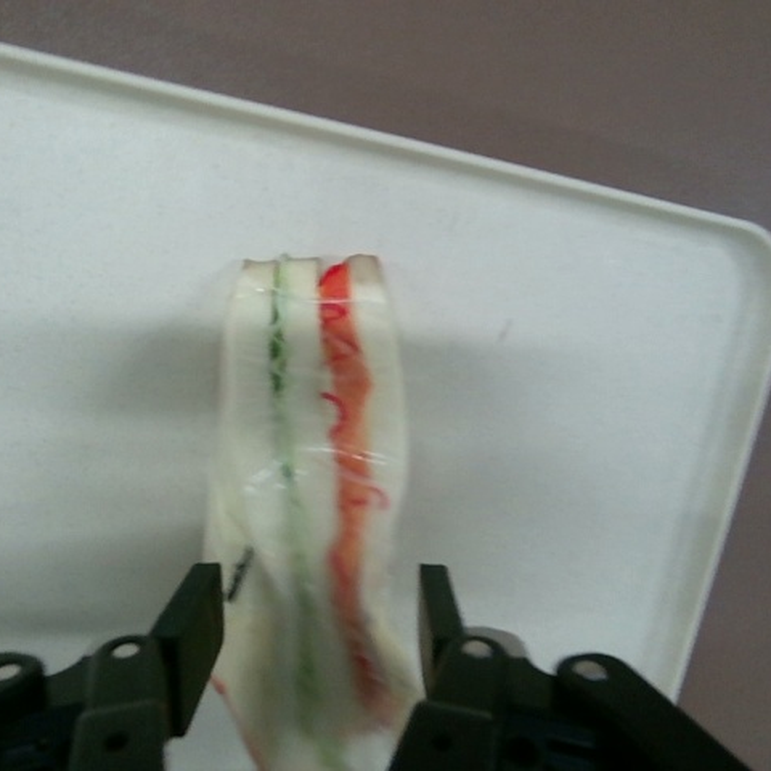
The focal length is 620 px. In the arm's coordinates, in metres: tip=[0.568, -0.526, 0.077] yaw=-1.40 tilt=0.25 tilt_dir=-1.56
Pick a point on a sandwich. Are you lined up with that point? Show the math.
Sandwich: pixel (318, 416)
Where the gripper would land: (316, 576)
Gap right in the picture ≈ 0.004 m
Gap up in the picture ≈ 0.043 m
Picture right, in the arm's axes = (cos(yaw), sin(yaw)) = (cos(-1.40), sin(-1.40)) = (0.170, -0.985)
Picture up, in the arm's axes = (-sin(yaw), cos(yaw)) = (0.985, 0.170)
Move = gap right × picture right + gap up × picture up = 0.004 × (0.170, -0.985) + 0.043 × (0.985, 0.170) = (0.043, 0.003) m
Target = tip + move = (0.568, -0.526) + (0.043, 0.003) = (0.611, -0.523) m
Distance to move = √(0.043² + 0.003²) = 0.043 m
Lined up (within 0.02 m)? 0.043 ≥ 0.02, so no
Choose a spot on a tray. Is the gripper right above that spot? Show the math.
Tray: pixel (45, 320)
Where the gripper would land: (316, 576)
Gap right in the picture ≈ -0.074 m
Gap up in the picture ≈ 0.070 m
Picture right, in the arm's axes = (cos(yaw), sin(yaw)) = (cos(-1.40), sin(-1.40)) = (0.170, -0.985)
Picture up, in the arm's axes = (-sin(yaw), cos(yaw)) = (0.985, 0.170)
Move = gap right × picture right + gap up × picture up = -0.074 × (0.170, -0.985) + 0.070 × (0.985, 0.170) = (0.056, 0.085) m
Target = tip + move = (0.568, -0.526) + (0.056, 0.085) = (0.624, -0.441) m
Distance to move = √(0.056² + 0.085²) = 0.102 m
Lined up (within 0.02 m)? 0.102 ≥ 0.02, so no
